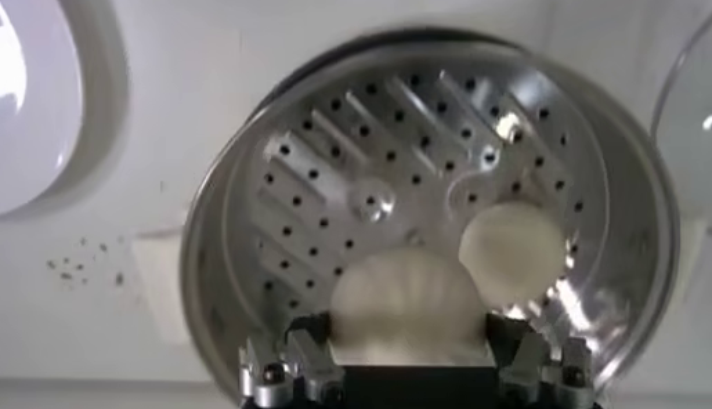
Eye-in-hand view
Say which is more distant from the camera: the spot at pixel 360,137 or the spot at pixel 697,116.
the spot at pixel 697,116

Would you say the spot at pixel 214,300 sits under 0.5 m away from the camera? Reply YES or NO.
YES

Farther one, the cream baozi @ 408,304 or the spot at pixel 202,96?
the spot at pixel 202,96

